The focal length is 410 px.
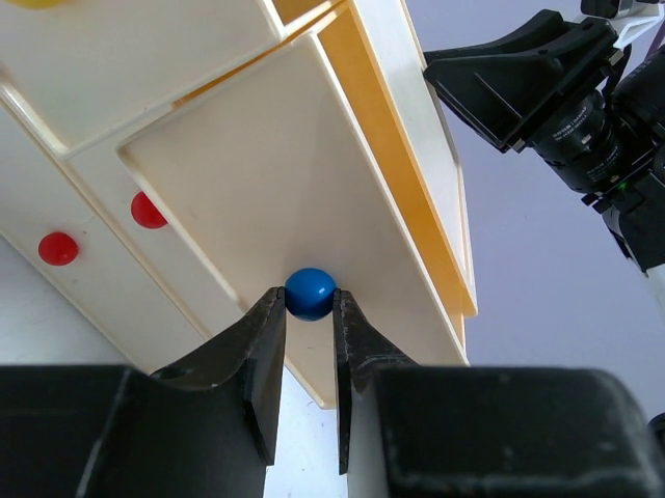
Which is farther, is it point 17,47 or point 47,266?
point 47,266

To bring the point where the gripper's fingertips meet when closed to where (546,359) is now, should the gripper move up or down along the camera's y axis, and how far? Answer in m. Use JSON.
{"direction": "down", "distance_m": 0.164}

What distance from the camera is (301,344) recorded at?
165 millimetres

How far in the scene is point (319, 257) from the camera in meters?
0.140

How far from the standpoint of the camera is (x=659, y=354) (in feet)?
2.038

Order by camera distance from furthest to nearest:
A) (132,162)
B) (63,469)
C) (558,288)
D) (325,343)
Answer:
(558,288)
(132,162)
(325,343)
(63,469)

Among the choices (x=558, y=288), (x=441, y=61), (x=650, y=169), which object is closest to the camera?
(x=441, y=61)

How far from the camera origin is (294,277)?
0.470 feet

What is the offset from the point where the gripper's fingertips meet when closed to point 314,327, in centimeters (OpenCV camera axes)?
(0.1, 1.2, 0.8)

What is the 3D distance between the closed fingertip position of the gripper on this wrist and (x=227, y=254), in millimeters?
34

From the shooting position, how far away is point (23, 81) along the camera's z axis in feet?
0.341

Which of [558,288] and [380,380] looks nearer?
[380,380]

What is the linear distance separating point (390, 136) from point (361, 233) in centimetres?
5.0

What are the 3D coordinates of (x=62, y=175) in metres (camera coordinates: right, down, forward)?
(-0.131, -0.039, 0.202)

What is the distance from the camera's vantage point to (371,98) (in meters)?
0.152

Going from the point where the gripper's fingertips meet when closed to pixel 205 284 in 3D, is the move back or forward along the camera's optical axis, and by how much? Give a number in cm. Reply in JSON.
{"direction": "forward", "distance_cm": 7.5}

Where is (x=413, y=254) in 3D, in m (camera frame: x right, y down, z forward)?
(0.028, 0.001, 0.132)

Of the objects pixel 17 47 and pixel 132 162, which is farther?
pixel 132 162

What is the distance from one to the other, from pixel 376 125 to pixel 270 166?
0.055m

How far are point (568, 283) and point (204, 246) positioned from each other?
2.110 ft

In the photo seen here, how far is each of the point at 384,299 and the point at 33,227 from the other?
0.680ft

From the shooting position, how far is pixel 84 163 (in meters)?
0.195

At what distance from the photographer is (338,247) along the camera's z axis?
0.447 ft

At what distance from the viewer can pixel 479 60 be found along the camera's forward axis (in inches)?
10.87

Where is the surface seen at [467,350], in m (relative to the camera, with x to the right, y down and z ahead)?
(0.255, 0.174, 0.727)

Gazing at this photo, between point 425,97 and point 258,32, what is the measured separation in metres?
0.202

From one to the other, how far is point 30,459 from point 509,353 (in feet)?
2.533
